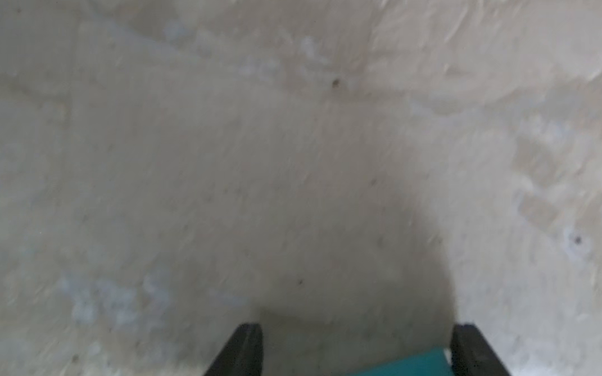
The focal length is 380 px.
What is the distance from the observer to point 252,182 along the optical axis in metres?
0.096

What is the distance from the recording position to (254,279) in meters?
0.100

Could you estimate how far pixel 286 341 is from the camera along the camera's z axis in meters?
0.102

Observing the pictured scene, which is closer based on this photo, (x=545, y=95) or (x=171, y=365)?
(x=545, y=95)

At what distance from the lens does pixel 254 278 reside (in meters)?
0.100

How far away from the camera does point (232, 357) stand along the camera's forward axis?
90 millimetres

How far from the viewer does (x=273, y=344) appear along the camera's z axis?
10.2cm

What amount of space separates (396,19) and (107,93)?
7.1 cm

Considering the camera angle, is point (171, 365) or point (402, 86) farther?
point (171, 365)

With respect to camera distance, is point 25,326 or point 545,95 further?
point 25,326

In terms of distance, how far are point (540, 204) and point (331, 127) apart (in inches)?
2.16

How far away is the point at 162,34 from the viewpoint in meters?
0.092

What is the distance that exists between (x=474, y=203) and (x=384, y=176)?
0.023m

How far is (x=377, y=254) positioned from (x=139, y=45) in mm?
74

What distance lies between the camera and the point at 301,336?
101 millimetres

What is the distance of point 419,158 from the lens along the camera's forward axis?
0.293ft

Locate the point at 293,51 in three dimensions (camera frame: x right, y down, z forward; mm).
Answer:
(-2, -31, 88)

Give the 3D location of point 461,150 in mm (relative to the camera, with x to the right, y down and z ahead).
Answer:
(39, -8, 87)

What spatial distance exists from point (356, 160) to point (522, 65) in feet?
0.151

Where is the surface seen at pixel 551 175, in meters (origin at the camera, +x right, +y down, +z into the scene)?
(0.062, -0.003, 0.086)
